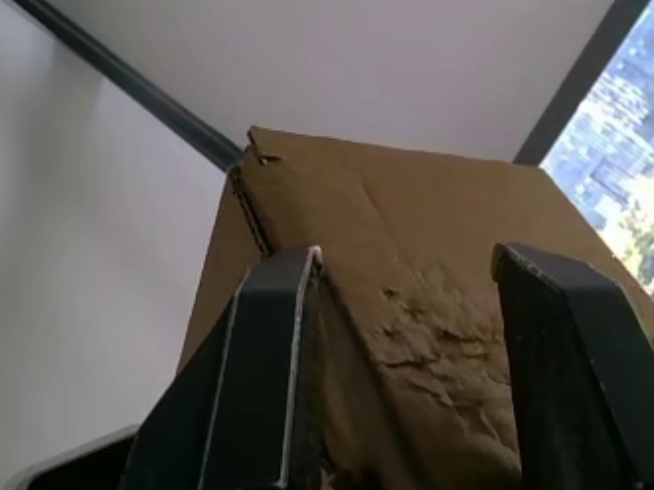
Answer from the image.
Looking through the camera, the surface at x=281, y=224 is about 11.6 centimeters away.
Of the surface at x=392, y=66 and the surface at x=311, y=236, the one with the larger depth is the surface at x=392, y=66.
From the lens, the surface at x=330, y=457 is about 9.8 centimeters away.
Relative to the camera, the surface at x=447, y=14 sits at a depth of 64.3 centimeters.
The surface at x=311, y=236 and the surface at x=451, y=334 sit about 2.5 centimeters from each other.
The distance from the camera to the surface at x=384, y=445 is 9.1 centimeters.
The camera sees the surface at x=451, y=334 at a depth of 10.4 centimeters.
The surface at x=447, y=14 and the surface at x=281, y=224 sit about 57.1 centimeters from each other.
